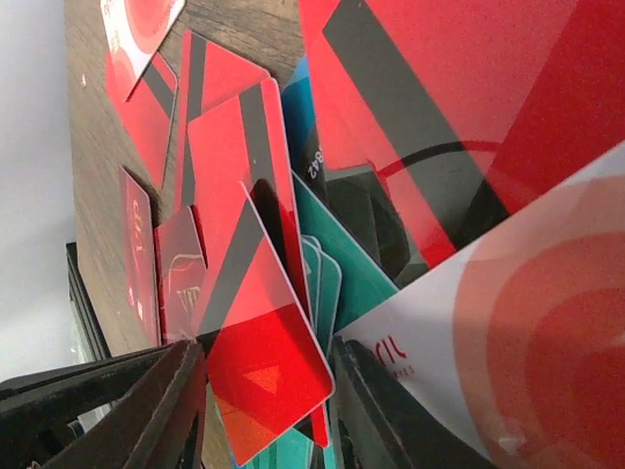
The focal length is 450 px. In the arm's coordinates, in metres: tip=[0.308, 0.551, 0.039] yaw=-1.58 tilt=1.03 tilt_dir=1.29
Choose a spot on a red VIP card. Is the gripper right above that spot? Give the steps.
Red VIP card: pixel (138, 214)
Going straight down, the gripper lands at: (301, 355)
Gap right in the picture ≈ -0.140 m
Gap up in the picture ≈ 0.003 m
Picture right, in the arm's axes = (cos(yaw), sin(yaw)) = (cos(-1.58), sin(-1.58)) = (-0.009, -1.000)
Picture up, in the arm's axes = (-sin(yaw), cos(yaw)) = (1.000, -0.009)
Move = gap right × picture right + gap up × picture up = -0.140 × (-0.009, -1.000) + 0.003 × (1.000, -0.009) = (0.004, 0.140) m
New position = tip + move = (0.308, 0.551) + (0.004, 0.140) = (0.312, 0.691) m
Length of the move = √(0.004² + 0.140²) = 0.140 m
Lined up (within 0.02 m)? 0.140 ≥ 0.02, so no
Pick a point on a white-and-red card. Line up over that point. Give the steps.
White-and-red card: pixel (142, 0)
Going straight down, the gripper lands at: (301, 355)
Gap right in the picture ≈ -0.111 m
Gap up in the picture ≈ 0.095 m
Picture right, in the arm's axes = (cos(yaw), sin(yaw)) = (cos(-1.58), sin(-1.58)) = (-0.009, -1.000)
Picture up, in the arm's axes = (-sin(yaw), cos(yaw)) = (1.000, -0.009)
Move = gap right × picture right + gap up × picture up = -0.111 × (-0.009, -1.000) + 0.095 × (1.000, -0.009) = (0.096, 0.110) m
New position = tip + move = (0.308, 0.551) + (0.096, 0.110) = (0.404, 0.661) m
Length of the move = √(0.096² + 0.110²) = 0.146 m
Lined up already (within 0.02 m)? 0.146 ≥ 0.02, so no
